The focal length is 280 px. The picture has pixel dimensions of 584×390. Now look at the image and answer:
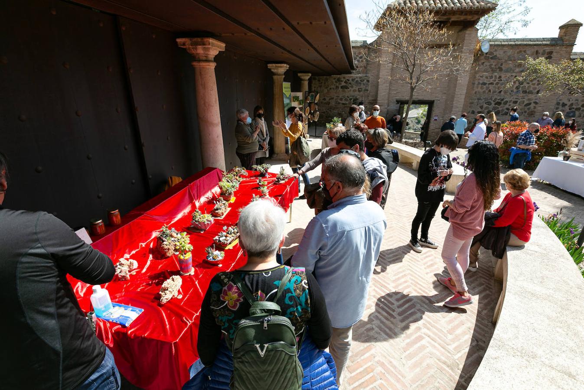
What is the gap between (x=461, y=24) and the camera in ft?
44.9

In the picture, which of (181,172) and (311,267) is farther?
(181,172)

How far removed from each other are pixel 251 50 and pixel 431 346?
23.5ft

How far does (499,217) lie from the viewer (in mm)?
3564

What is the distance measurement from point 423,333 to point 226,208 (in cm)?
289

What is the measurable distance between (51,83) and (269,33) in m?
3.32

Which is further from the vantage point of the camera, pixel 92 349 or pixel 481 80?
pixel 481 80

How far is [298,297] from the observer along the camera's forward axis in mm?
1314

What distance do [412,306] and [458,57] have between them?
15.1m

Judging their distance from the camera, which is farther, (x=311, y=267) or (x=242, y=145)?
(x=242, y=145)

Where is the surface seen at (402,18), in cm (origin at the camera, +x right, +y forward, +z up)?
(501, 1249, 798)

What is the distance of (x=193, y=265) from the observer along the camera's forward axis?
104 inches

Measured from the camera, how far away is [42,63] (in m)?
2.90

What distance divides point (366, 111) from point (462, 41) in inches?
220

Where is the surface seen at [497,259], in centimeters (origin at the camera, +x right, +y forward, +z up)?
(306, 411, -96)

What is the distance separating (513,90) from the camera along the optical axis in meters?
14.6

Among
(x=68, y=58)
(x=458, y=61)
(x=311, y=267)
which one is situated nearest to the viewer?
(x=311, y=267)

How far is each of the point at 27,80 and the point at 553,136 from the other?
13.0 metres

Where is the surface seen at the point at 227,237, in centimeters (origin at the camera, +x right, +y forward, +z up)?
(-69, 298, -46)

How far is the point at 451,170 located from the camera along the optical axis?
3.84m

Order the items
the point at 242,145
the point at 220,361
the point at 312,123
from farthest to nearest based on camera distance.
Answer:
the point at 312,123, the point at 242,145, the point at 220,361

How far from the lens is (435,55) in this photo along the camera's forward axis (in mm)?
13641

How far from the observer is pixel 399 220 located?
18.7 ft
